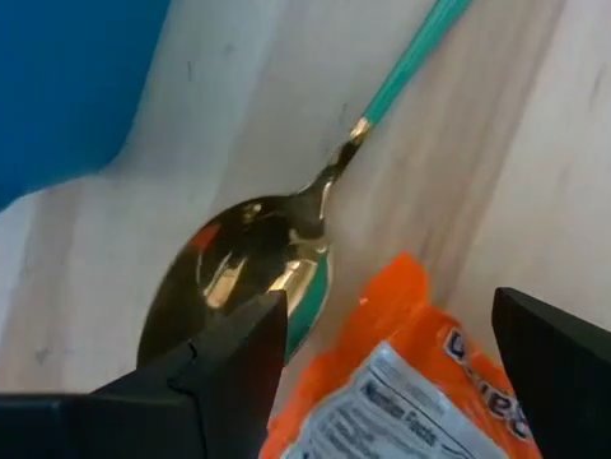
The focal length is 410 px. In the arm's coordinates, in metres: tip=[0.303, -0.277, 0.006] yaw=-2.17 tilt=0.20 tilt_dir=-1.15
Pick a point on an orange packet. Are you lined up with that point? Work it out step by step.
Orange packet: pixel (396, 381)
Going straight down, the gripper lands at: (391, 305)
Error right in the image ≈ -0.002 m
Error up in the image ≈ -0.013 m
Image right, in the arm's axes = (cos(yaw), sin(yaw)) = (cos(-2.17), sin(-2.17)) = (-0.564, -0.826)
Image up, in the arm's axes = (-sin(yaw), cos(yaw)) = (0.826, -0.564)
Move = error right * image right + error up * image up = -0.002 * (-0.564, -0.826) + (-0.013) * (0.826, -0.564) = (-0.010, 0.009) m
Target = tip + move = (0.303, -0.277) + (-0.010, 0.009) = (0.293, -0.268) m
Distance to move = sqrt((-0.010)^2 + 0.009^2) = 0.013 m
Lined up (within 0.02 m)? 0.013 < 0.02, so yes
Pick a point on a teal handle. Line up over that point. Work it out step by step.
Teal handle: pixel (399, 79)
Going straight down, the gripper lands at: (391, 305)
Error right in the image ≈ 0.005 m
Error up in the image ≈ 0.060 m
Image right, in the arm's axes = (cos(yaw), sin(yaw)) = (cos(-2.17), sin(-2.17)) = (-0.564, -0.826)
Image up, in the arm's axes = (-sin(yaw), cos(yaw)) = (0.826, -0.564)
Move = error right * image right + error up * image up = 0.005 * (-0.564, -0.826) + 0.060 * (0.826, -0.564) = (0.047, -0.038) m
Target = tip + move = (0.303, -0.277) + (0.047, -0.038) = (0.350, -0.315) m
Distance to move = sqrt(0.047^2 + (-0.038)^2) = 0.060 m
Already lined up (within 0.02 m)? 0.060 >= 0.02, so no
